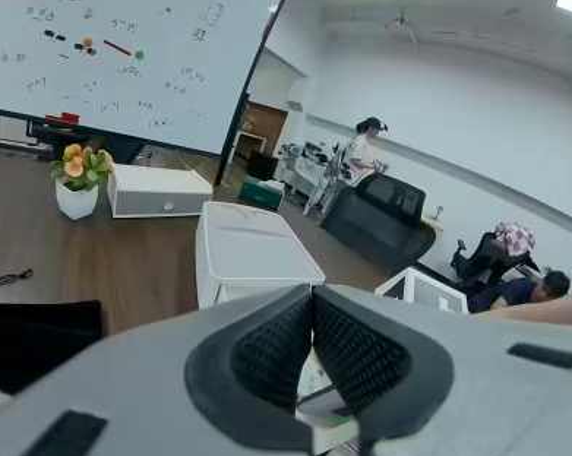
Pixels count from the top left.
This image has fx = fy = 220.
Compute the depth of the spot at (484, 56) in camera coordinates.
approx. 1.62 meters
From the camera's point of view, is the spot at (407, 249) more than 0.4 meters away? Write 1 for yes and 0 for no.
1
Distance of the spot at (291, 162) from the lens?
approx. 3.14 meters
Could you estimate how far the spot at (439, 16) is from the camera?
approx. 1.59 meters
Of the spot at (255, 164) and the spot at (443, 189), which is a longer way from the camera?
the spot at (255, 164)
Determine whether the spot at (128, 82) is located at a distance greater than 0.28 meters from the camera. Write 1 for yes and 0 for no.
1
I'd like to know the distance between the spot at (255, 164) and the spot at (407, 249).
approx. 3.39 meters
